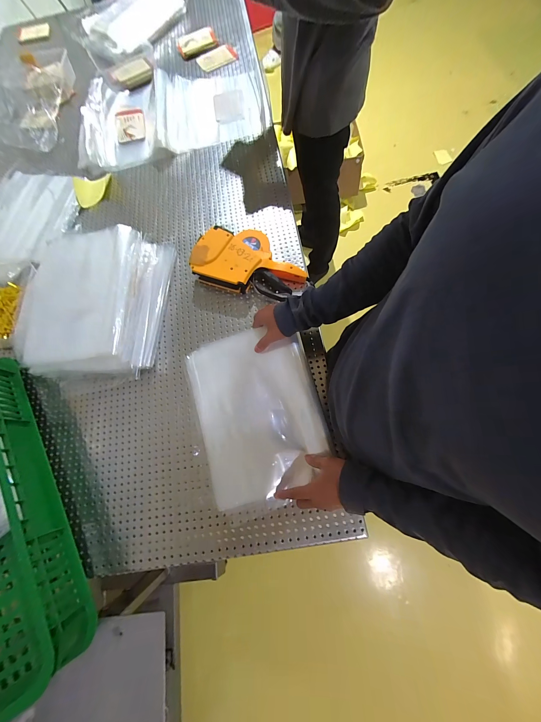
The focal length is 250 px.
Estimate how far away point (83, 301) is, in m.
0.521
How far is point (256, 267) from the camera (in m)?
0.569
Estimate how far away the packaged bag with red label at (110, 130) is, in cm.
80.7
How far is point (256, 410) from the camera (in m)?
0.483
